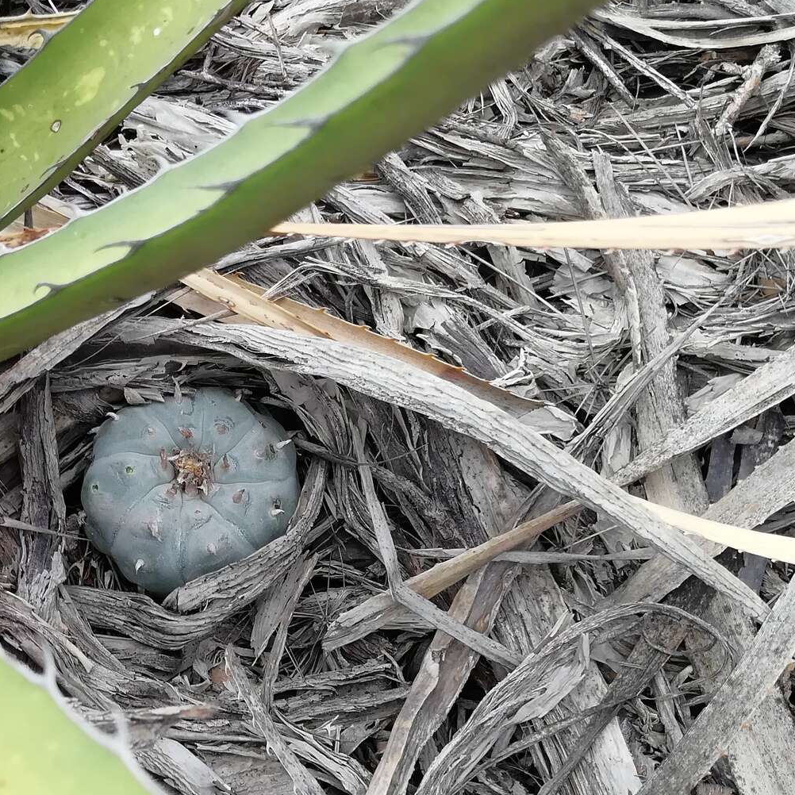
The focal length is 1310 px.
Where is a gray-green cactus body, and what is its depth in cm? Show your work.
Position in the image: (188, 488)
Edge pixels: (89, 527), (290, 446)
Apparent size = sqrt((290 - 89)^2 + (527 - 446)^2) = 217 px
Real size: about 5.2 cm
Distance from the camera = focal length * real size / apparent size = 1310 * 5.2 / 217 = 31.4 cm
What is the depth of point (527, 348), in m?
0.32
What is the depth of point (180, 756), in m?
0.29
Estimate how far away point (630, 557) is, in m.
0.29
